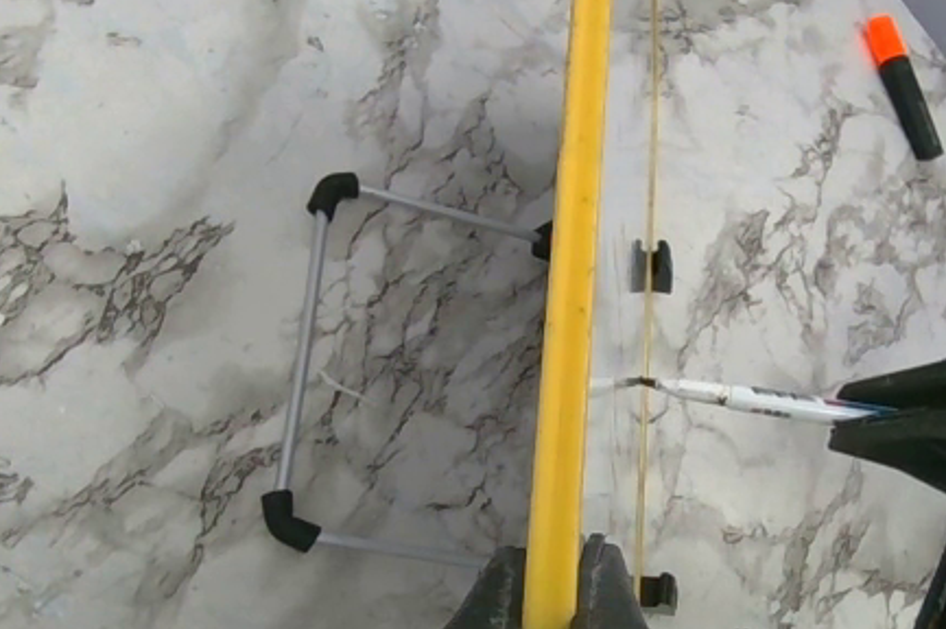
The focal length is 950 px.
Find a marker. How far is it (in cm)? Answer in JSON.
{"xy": [883, 33], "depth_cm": 66.6}
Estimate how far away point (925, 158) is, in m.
0.66
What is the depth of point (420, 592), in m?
0.36
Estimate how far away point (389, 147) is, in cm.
41.6
